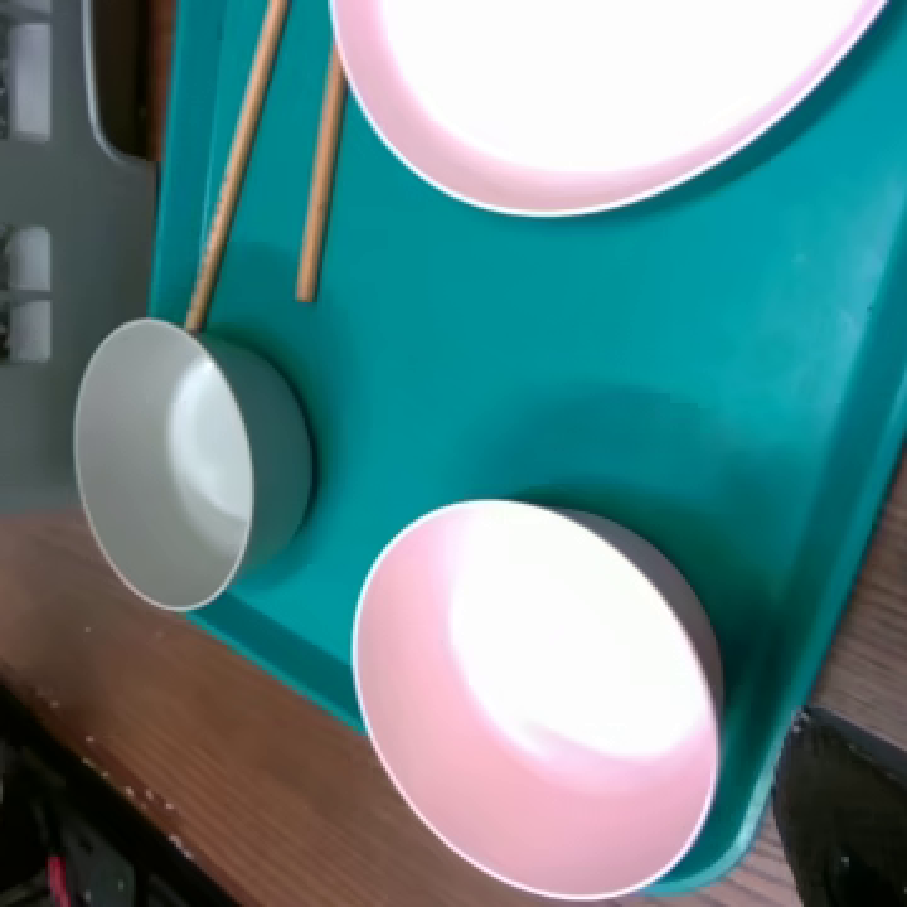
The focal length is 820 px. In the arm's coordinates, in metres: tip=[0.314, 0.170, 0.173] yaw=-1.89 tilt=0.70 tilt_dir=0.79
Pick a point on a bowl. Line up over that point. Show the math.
Bowl: at (535, 651)
Where the gripper would land: (754, 505)
Error right in the image ~ -0.065 m
Error up in the image ~ -0.058 m
Image right, in the arm's axes = (cos(yaw), sin(yaw)) = (cos(-1.89), sin(-1.89)) = (-0.314, -0.949)
Image up, in the arm's axes = (-sin(yaw), cos(yaw)) = (0.949, -0.314)
Move = error right * image right + error up * image up = -0.065 * (-0.314, -0.949) + (-0.058) * (0.949, -0.314) = (-0.035, 0.080) m
Target = tip + move = (0.314, 0.170) + (-0.035, 0.080) = (0.279, 0.250) m
Length of the move = sqrt((-0.035)**2 + 0.080**2) = 0.087 m
Lined up to begin with (within 0.02 m)? 0.087 >= 0.02, so no
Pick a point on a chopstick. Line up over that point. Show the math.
Chopstick: at (250, 124)
Where the gripper would land: (754, 505)
Error right in the image ~ -0.207 m
Error up in the image ~ 0.135 m
Image right, in the arm's axes = (cos(yaw), sin(yaw)) = (cos(-1.89), sin(-1.89)) = (-0.314, -0.949)
Image up, in the arm's axes = (-sin(yaw), cos(yaw)) = (0.949, -0.314)
Move = error right * image right + error up * image up = -0.207 * (-0.314, -0.949) + 0.135 * (0.949, -0.314) = (0.193, 0.154) m
Target = tip + move = (0.314, 0.170) + (0.193, 0.154) = (0.507, 0.324) m
Length of the move = sqrt(0.193**2 + 0.154**2) = 0.247 m
Lined up to begin with (within 0.02 m)? 0.247 >= 0.02, so no
